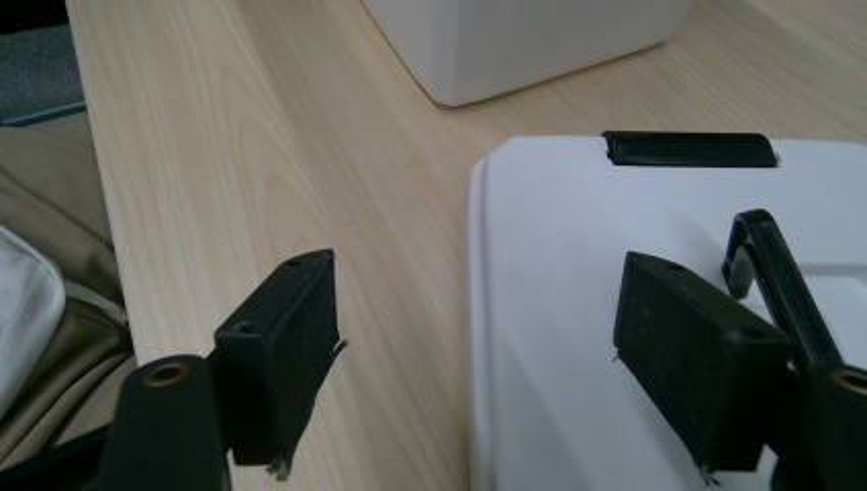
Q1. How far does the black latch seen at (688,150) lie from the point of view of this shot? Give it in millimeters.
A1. The camera is 180 millimeters from the black latch seen at (688,150).

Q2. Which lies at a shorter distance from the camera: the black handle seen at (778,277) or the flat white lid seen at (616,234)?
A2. The black handle, I think.

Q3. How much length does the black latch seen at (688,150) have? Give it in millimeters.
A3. 69 millimeters end to end.

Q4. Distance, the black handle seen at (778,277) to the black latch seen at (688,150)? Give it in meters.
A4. About 0.09 meters apart.

